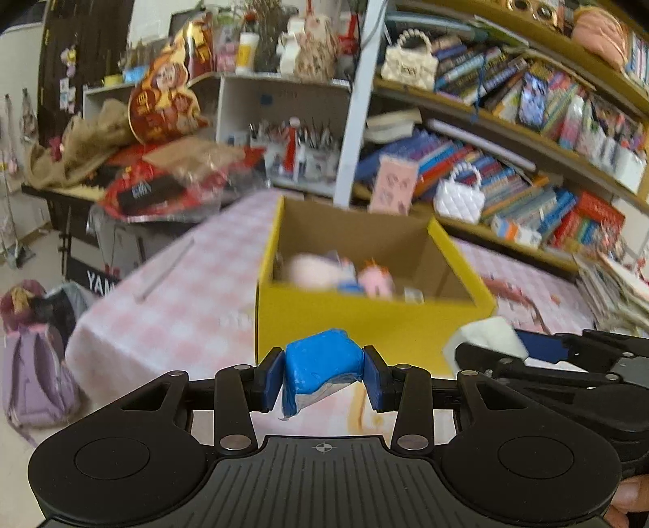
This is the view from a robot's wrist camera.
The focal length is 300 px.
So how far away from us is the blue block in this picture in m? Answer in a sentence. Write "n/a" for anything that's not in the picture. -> The depth at the blue block is 0.133 m.
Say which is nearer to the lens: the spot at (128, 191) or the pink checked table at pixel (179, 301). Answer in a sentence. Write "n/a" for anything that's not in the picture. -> Between the spot at (128, 191) and the pink checked table at pixel (179, 301), the one closer to the camera is the pink checked table at pixel (179, 301).
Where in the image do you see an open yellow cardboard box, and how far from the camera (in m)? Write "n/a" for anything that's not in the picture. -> (365, 321), 0.280 m
